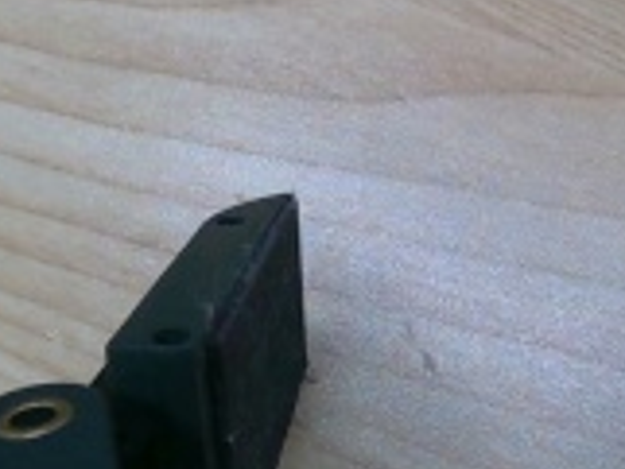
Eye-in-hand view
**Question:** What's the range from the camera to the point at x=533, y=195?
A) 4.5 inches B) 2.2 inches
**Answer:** A

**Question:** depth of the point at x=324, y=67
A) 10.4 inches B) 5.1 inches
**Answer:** B

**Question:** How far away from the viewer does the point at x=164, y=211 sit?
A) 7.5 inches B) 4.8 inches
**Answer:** B

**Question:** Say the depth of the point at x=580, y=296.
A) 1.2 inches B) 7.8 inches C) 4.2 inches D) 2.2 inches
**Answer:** C

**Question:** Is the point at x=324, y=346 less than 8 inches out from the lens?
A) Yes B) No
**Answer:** A

